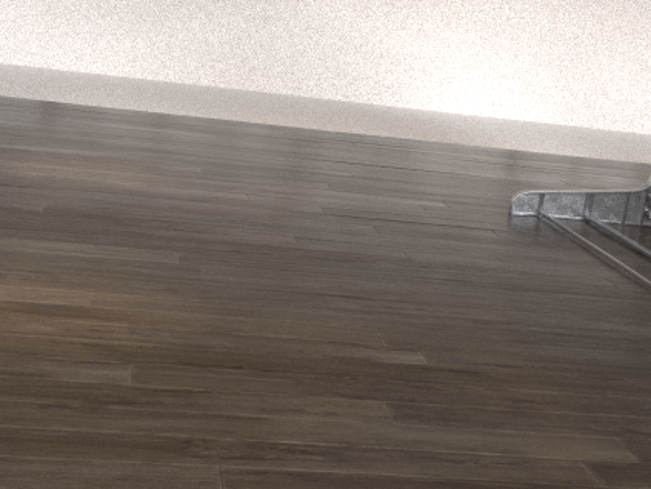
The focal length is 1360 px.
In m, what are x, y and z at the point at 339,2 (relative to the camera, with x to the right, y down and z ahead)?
(0.07, -1.31, 7.32)

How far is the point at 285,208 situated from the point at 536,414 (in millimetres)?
1712

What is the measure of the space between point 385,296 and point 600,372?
1.89 feet

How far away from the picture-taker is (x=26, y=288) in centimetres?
266

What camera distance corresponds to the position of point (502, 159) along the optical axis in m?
5.64

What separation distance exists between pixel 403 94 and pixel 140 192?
383 cm

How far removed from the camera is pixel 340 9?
24.0 feet

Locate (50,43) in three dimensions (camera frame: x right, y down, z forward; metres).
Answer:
(-1.44, -1.05, 7.17)

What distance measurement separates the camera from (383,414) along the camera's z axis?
2.16 m

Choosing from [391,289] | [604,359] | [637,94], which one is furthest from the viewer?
[637,94]

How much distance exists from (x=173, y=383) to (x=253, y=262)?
954 mm

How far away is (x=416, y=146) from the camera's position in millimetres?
5684

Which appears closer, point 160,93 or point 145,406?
point 145,406

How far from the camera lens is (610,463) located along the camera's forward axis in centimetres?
204

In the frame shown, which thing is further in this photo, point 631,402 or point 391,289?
point 391,289

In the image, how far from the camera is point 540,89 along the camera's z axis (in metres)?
7.57

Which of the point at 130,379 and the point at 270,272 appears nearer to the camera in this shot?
the point at 130,379

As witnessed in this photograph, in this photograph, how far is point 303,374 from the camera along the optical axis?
2310 mm

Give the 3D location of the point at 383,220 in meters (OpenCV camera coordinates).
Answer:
(0.17, -0.07, 3.85)

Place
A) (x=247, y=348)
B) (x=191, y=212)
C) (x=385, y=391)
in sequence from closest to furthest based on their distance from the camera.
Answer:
(x=385, y=391) → (x=247, y=348) → (x=191, y=212)

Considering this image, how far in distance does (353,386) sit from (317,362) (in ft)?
0.41

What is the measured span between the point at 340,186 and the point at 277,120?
1.77 metres

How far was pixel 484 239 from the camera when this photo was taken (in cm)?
375
